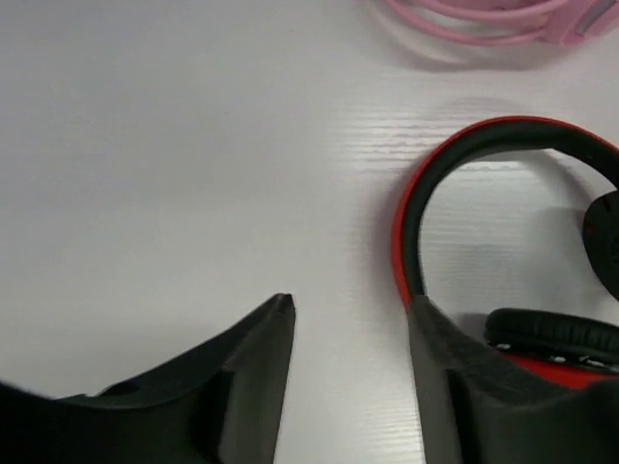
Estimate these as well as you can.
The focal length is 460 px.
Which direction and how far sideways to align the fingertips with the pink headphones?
right by 4.6 in
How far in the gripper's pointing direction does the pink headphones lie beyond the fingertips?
approx. 7.0 in
